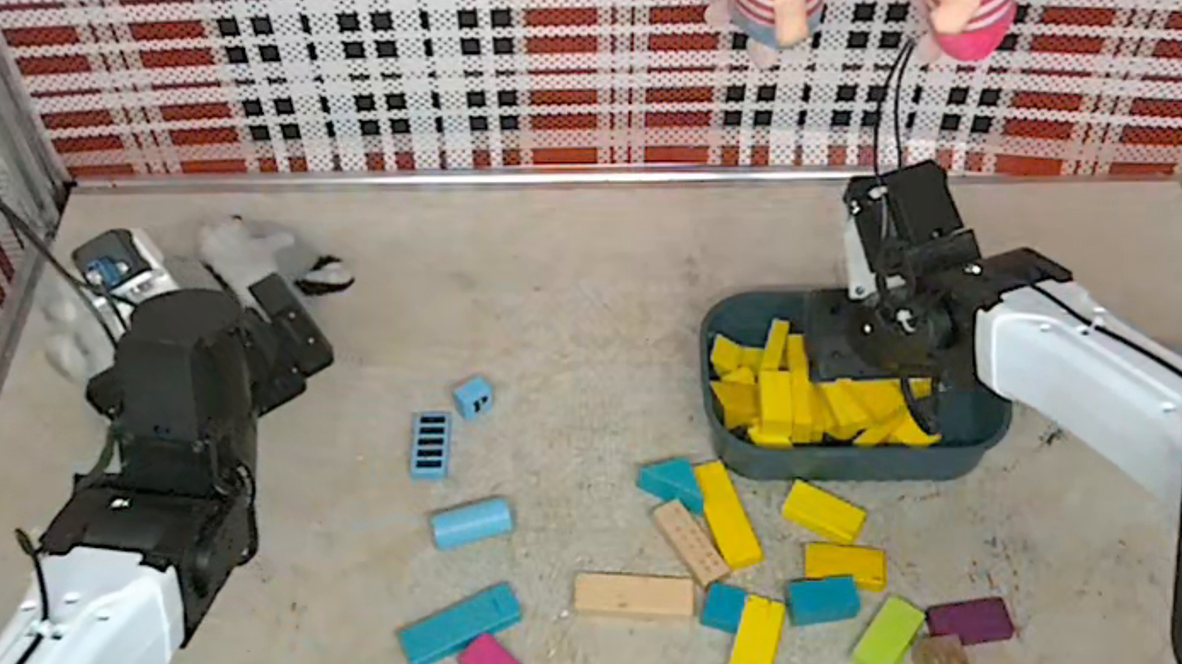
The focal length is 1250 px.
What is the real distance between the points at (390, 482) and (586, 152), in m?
0.43
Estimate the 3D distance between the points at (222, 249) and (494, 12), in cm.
32.5
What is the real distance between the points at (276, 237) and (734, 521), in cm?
46.1
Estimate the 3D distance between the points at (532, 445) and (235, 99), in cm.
46.4
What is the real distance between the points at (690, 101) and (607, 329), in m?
0.26
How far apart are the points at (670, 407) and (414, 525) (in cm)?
24.1
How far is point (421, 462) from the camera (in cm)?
101.8
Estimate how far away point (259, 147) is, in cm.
127.2
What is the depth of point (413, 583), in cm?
96.7
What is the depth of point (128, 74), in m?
1.18
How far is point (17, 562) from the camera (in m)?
0.99
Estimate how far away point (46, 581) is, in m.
0.57
